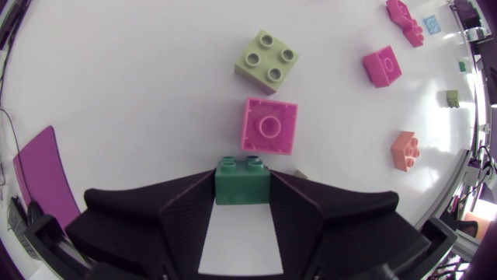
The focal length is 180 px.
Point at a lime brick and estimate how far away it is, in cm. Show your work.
Location: (265, 61)
Endpoints: (245, 47), (286, 75)
Apparent span = √((286 - 245)² + (75 - 47)²) = 50 px
Real span ≈ 3.0 cm
Depth = focal length · real span / apparent span = 180 · 3.0 / 50 = 10.8 cm
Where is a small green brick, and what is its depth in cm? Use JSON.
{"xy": [242, 187], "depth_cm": 9.2}
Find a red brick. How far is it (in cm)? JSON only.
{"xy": [269, 126], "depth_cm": 10.5}
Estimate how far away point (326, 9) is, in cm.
12.3
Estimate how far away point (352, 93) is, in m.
0.13
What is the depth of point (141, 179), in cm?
12.0
